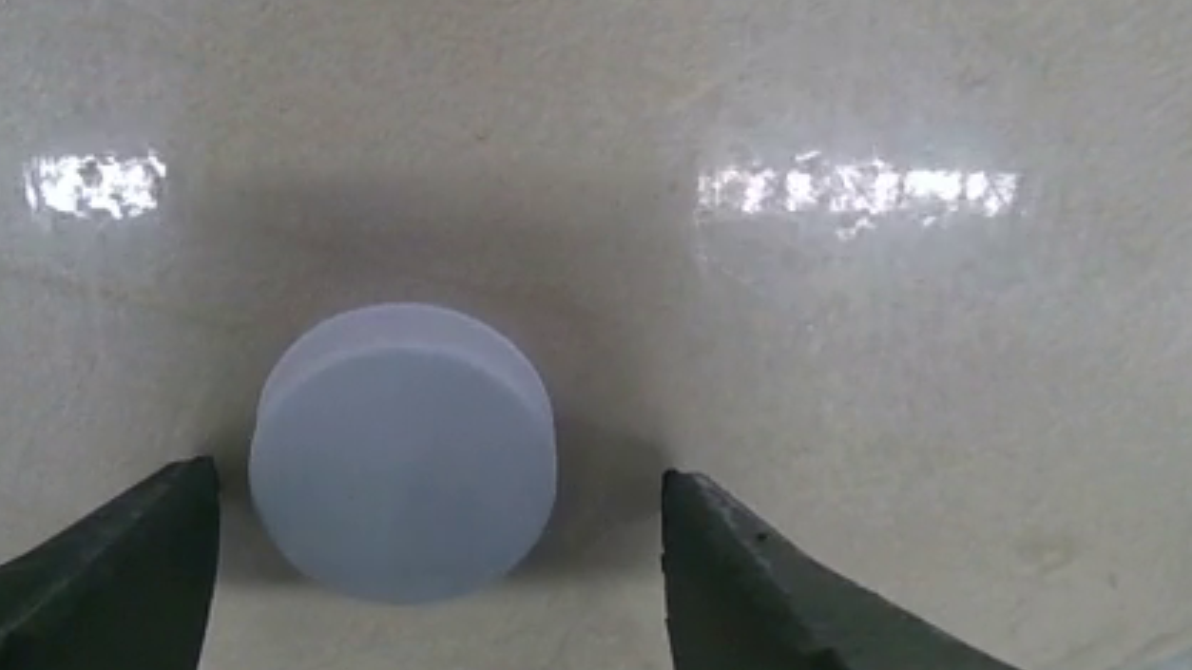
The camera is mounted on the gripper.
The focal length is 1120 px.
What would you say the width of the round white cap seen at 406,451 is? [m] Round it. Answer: Something like 0.04 m.
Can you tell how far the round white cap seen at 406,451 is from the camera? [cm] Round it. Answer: Looks like 14 cm.
